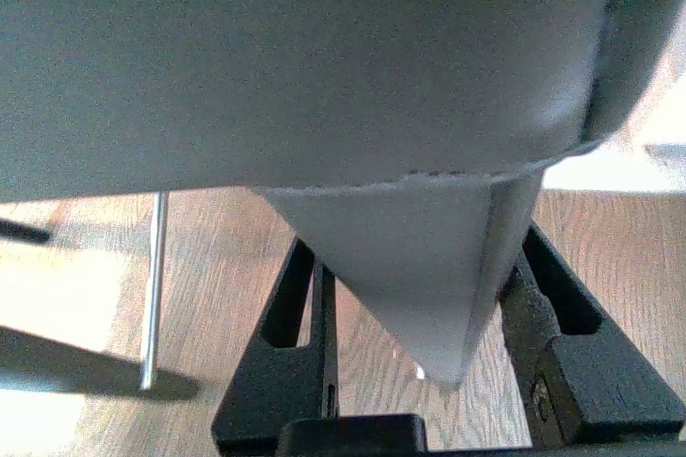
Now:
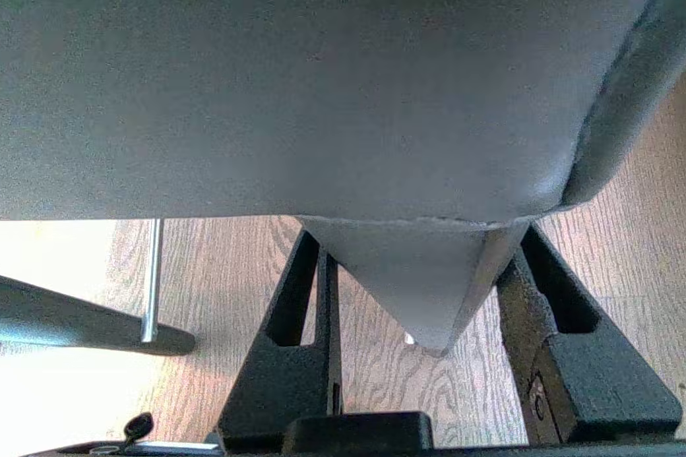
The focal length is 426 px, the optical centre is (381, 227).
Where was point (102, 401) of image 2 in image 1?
out of view
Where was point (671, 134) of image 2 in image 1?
out of view
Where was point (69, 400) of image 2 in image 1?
out of view
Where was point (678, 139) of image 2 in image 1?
out of view
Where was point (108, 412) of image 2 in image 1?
out of view
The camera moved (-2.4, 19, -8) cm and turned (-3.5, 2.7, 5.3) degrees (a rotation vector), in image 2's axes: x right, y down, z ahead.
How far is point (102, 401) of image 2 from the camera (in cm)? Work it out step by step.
In image 1: out of view, so can't triangulate
Depth: about 59.4 cm
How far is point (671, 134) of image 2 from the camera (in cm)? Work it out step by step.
In image 1: out of view, so can't triangulate
Depth: about 60.6 cm
